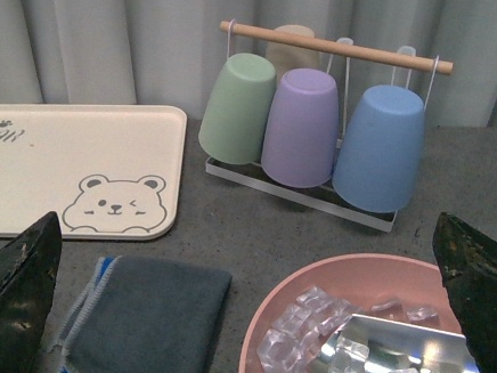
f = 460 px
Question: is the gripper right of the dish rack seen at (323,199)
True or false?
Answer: false

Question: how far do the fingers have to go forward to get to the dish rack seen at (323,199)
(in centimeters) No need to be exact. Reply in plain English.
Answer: To be level with the dish rack seen at (323,199), the gripper must still advance 32 cm.

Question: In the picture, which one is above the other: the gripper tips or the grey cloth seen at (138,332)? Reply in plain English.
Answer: In the picture, the gripper tips are above the grey cloth seen at (138,332).

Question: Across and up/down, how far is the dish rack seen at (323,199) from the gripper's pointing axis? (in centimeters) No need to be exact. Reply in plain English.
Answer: The alignment correction needed for the dish rack seen at (323,199) in the tool frame is 13 cm right and 26 cm down.

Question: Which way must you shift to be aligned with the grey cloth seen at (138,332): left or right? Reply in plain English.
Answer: With the gripper as reference, the grey cloth seen at (138,332) sits to the left.

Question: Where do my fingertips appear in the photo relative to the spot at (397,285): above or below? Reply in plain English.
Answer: The fingertips appear above the spot at (397,285) in the photo.

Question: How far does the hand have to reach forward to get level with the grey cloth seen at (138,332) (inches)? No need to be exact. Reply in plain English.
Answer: Ignoring sideways offset, the grey cloth seen at (138,332) is ahead of the fingertips along the approach axis by 6 in.

